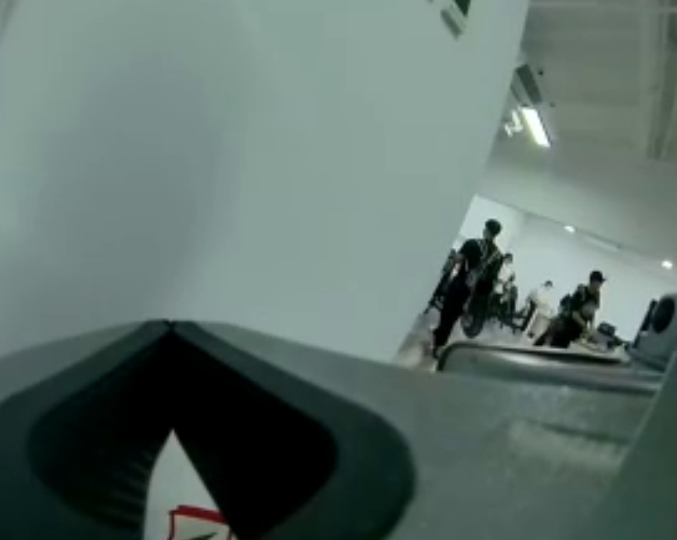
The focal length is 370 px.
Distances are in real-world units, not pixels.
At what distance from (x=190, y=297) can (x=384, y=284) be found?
0.450m

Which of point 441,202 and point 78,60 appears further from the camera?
point 441,202

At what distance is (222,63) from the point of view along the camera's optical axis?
34.9cm

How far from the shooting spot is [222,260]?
1.569 feet

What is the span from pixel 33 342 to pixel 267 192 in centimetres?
33.8

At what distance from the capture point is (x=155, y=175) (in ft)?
1.154

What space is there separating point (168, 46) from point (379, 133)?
1.255 ft

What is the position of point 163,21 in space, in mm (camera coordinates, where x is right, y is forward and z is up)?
(-152, 277, 235)

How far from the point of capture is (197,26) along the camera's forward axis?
12.10 inches

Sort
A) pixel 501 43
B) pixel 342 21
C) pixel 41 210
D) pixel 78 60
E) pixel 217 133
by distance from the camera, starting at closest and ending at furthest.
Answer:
pixel 78 60 → pixel 41 210 → pixel 217 133 → pixel 342 21 → pixel 501 43

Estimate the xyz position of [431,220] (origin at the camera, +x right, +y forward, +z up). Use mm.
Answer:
(200, 864, 99)

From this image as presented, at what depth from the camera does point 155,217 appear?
376 mm

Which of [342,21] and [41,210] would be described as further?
[342,21]

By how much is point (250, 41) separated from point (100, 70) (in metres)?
0.179

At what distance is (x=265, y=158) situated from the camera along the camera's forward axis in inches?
17.78

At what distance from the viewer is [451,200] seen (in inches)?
35.61

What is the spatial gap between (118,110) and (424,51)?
537mm

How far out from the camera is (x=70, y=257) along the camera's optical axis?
1.063 feet

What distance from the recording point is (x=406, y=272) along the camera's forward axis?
87.8cm

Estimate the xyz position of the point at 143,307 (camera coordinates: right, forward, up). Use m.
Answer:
(-0.223, 0.422, -0.056)

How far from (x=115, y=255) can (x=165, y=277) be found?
7.5cm

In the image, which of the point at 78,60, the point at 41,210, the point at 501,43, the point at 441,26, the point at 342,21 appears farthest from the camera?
the point at 501,43

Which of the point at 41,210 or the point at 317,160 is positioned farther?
the point at 317,160
